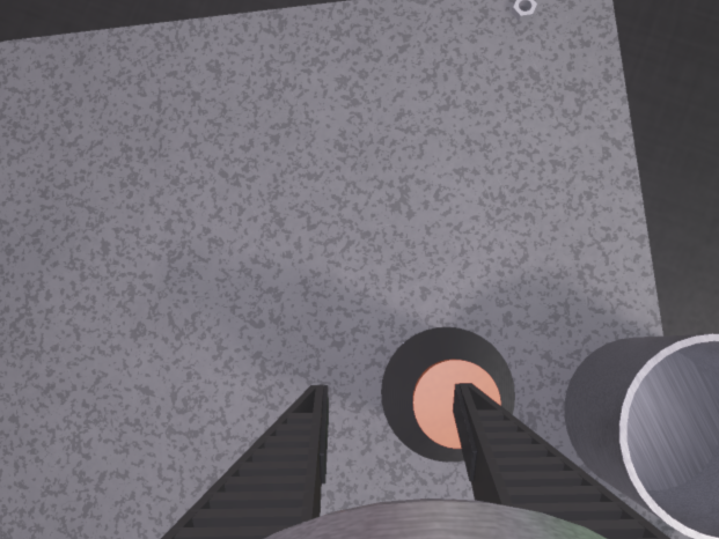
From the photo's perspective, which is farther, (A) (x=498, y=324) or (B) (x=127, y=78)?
(B) (x=127, y=78)

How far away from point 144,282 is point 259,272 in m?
0.075

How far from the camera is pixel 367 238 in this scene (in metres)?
0.359

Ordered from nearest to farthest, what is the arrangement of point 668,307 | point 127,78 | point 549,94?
1. point 668,307
2. point 549,94
3. point 127,78

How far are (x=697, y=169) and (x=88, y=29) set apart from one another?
0.407 meters

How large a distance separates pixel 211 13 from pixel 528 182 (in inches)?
9.41

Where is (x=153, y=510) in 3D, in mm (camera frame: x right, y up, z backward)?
(-124, -145, -347)

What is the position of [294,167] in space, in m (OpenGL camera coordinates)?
(-0.042, 0.066, -0.369)

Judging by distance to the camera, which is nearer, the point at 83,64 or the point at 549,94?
the point at 549,94

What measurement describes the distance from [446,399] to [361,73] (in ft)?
0.810

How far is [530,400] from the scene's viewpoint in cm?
33.8

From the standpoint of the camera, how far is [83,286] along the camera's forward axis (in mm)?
369

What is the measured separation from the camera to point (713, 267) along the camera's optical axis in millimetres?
340

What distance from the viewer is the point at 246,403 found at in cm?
35.1

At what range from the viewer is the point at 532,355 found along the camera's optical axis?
341 mm

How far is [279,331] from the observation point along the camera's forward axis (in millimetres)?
355

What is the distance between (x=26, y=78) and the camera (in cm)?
39.2
